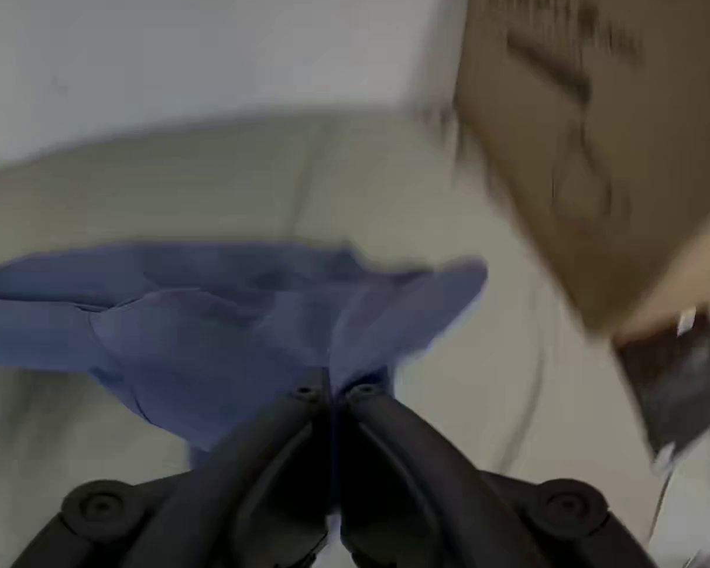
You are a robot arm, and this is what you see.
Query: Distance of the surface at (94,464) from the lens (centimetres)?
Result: 21.2 centimetres or so.
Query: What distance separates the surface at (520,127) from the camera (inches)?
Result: It's about 16.5 inches away.
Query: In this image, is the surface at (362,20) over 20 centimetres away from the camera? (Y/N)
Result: Y
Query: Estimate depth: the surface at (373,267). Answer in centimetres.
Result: Estimated at 35.3 centimetres.
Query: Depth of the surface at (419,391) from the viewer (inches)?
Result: Around 10.9 inches.
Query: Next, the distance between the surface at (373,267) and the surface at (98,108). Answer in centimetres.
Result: About 74.7 centimetres, straight-line.
